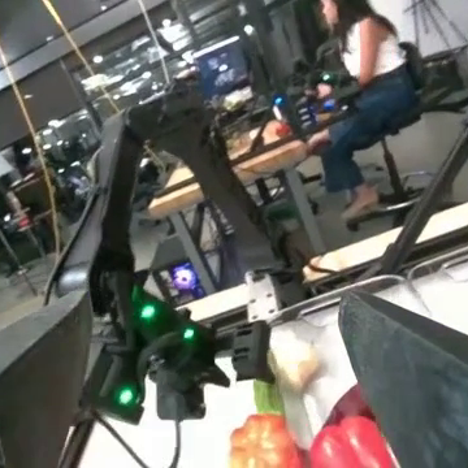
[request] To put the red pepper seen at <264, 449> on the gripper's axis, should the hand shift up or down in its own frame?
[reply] Shift down.
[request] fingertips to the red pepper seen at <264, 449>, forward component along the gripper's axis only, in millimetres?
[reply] I'd say 211 mm.
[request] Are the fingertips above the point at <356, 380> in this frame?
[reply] Yes.
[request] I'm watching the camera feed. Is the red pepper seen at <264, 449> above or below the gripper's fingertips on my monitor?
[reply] In the photo, the red pepper seen at <264, 449> is below the gripper's fingertips.
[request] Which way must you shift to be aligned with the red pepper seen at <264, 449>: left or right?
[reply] Right for the red pepper seen at <264, 449>.
